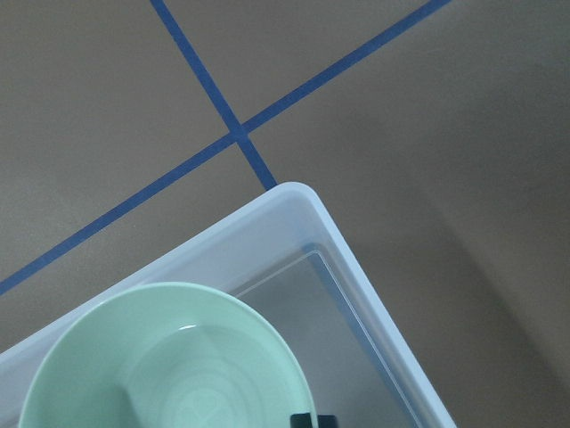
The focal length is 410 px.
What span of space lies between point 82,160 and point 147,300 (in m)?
0.20

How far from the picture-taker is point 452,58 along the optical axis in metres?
0.30

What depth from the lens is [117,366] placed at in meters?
0.21

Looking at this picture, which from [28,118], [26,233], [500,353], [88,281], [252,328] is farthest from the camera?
[28,118]

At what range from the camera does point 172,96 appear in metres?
0.34

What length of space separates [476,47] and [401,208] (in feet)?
0.43

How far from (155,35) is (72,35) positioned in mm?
84

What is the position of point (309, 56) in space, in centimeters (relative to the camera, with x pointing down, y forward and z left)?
(-12.4, 32.2, -1.9)

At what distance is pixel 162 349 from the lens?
0.716 ft

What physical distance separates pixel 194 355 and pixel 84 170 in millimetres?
202

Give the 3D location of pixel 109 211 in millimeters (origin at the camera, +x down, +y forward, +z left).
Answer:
(-4, 328, 140)

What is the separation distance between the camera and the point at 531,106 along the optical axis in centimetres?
28.0

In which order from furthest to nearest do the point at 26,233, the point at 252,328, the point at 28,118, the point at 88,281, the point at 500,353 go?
the point at 28,118
the point at 26,233
the point at 88,281
the point at 500,353
the point at 252,328

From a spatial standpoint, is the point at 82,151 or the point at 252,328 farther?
the point at 82,151

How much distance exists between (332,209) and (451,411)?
0.15 metres

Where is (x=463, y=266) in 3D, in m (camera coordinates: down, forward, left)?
(0.032, 0.267, -0.115)

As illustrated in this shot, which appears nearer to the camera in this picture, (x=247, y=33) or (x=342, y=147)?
(x=342, y=147)

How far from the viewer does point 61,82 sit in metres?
0.37

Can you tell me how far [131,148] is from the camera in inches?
13.26

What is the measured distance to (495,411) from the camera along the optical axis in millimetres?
245

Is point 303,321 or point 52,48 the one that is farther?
point 52,48

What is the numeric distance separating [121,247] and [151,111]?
114 millimetres

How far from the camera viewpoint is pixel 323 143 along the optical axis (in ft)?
1.00
